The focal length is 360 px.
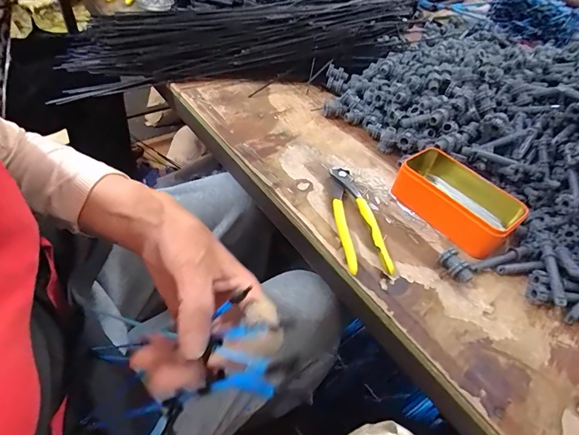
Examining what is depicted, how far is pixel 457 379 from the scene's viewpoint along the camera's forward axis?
323 millimetres

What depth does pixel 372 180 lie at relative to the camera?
500 mm

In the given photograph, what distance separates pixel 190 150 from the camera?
4.965 feet

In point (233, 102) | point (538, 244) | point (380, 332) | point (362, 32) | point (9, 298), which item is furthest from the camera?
point (362, 32)

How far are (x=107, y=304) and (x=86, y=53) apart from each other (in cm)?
42.3

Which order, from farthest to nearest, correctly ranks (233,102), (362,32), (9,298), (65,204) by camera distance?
(362,32) → (233,102) → (65,204) → (9,298)

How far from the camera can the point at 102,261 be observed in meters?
0.467

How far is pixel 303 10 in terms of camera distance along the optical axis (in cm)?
69.4

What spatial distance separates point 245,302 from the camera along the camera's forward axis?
256mm

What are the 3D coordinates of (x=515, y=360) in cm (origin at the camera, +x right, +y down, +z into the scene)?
(21.2, 13.4, 34.0)

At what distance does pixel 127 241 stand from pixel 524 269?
1.380 ft

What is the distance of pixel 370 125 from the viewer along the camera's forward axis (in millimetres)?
566

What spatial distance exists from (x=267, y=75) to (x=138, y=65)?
0.707ft

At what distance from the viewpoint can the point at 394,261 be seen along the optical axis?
0.409 metres

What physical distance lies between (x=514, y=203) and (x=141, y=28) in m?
0.633

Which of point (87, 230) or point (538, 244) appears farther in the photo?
point (538, 244)

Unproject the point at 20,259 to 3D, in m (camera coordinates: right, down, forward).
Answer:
(-0.185, 0.029, 0.249)

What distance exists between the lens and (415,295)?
380 millimetres

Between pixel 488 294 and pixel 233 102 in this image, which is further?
pixel 233 102

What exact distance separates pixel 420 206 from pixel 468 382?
0.207 meters

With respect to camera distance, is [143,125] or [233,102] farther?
[143,125]

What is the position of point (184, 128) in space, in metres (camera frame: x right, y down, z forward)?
(-0.441, -0.376, 1.522)

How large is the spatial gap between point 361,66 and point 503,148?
284 mm
